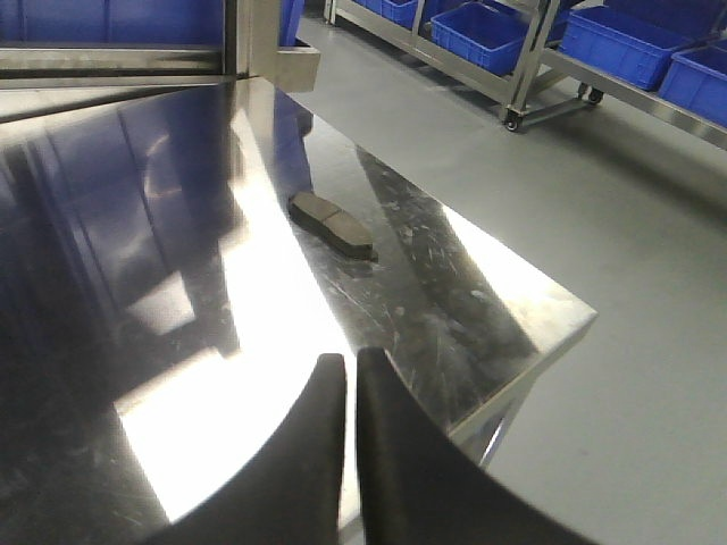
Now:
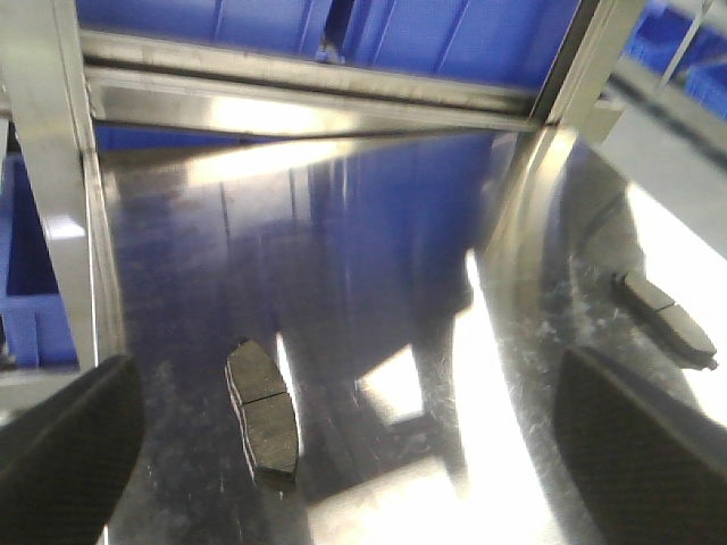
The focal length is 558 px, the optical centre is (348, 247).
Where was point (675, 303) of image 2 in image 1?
[340, 210]
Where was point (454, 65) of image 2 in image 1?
[128, 30]
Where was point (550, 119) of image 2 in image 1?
[239, 71]
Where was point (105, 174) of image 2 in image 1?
out of view
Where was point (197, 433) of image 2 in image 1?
out of view
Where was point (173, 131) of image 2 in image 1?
out of view
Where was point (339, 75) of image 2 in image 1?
out of view
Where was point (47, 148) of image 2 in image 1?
out of view
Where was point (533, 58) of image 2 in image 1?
[211, 15]
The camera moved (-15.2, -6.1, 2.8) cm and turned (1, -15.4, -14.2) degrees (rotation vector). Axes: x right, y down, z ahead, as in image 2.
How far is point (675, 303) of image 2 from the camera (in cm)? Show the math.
Match in image 1: (340, 210)
Lens distortion: small
With the camera's turn undone = (340, 210) rotated by (-1, 15.4, 14.2) degrees = (500, 237)
Shift in x = 500 - 675 = -175 px
Pixels from centre = 500 - 348 = 152 px
Depth = (focal length · move right - pixels from centre · move ahead) / shift = (558 · (-15.2) - 152 · 2.8) / (-175) = (-8481.6 - 425.6) / (-175) = -8907.2 / (-175) = 50.9 cm
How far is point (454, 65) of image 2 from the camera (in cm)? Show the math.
Match in image 1: (128, 30)
Lens distortion: small
With the camera's turn undone = (128, 30) rotated by (-1, 15.4, 14.2) degrees = (341, 26)
Shift in x = 341 - 454 = -113 px
Pixels from centre = 341 - 348 = -7 px
Depth = (focal length · move right - pixels from centre · move ahead) / shift = (558 · (-15.2) - (-7) · 2.8) / (-113) = (-8481.6 - (-19.6)) / (-113) = -8462 / (-113) = 74.9 cm
